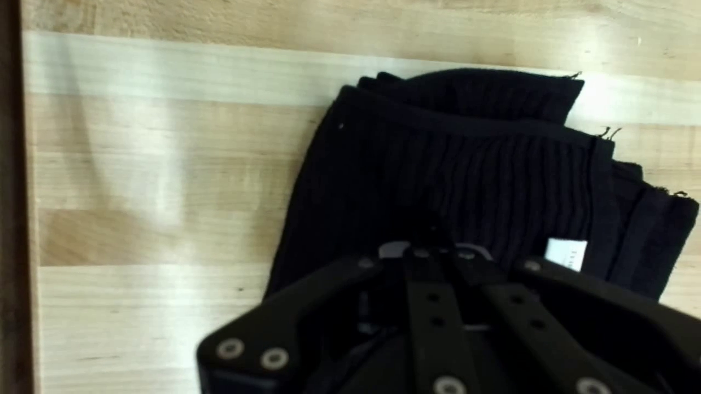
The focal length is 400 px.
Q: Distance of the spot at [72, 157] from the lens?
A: Estimated at 18.1 centimeters.
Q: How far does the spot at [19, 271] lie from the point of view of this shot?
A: I'd say 18.8 centimeters.
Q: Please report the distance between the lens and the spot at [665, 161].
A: Somewhere near 24.0 centimeters.
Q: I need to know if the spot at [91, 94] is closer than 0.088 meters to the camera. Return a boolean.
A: False
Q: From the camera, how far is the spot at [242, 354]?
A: 8.4 centimeters from the camera.
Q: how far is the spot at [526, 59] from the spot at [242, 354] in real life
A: 20.7 centimeters
